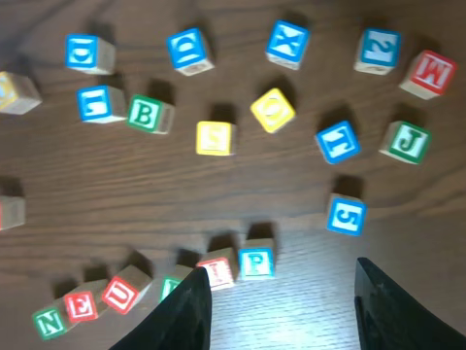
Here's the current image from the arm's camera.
Relative to where the hand is now, is the blue-framed cube at pixel column 338, row 142 left or right? Answer: right
how much do we translate the arm in the plane normal to the approach direction to target the block at pixel column 10, row 92
Measure in millimeters. Answer: 258 mm left and 16 mm up
Teleop check — nudging the hand 100 mm forward, would it still be short of the block at pixel column 10, row 92? Answer yes or no. Answer: yes
Looking down the gripper's axis, how far ahead of the tips is the blue-framed cube at pixel column 338, row 142, in millimeters? Answer: 194 mm
